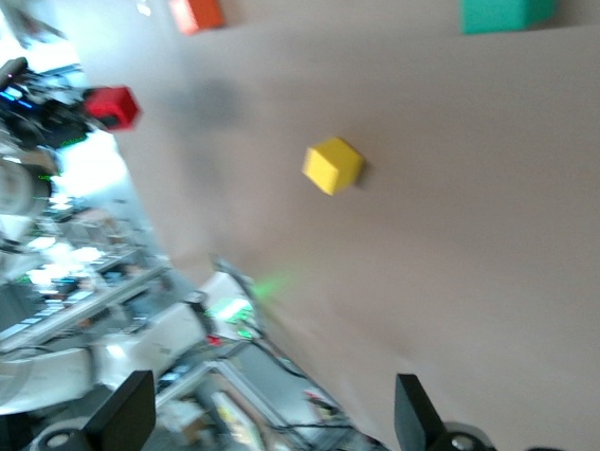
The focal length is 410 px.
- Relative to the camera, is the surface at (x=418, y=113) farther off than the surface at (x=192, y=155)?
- no
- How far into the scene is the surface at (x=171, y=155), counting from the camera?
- 110.2 centimetres
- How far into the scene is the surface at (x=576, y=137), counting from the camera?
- 33.9 centimetres
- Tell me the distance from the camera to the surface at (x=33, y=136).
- 60.3 centimetres
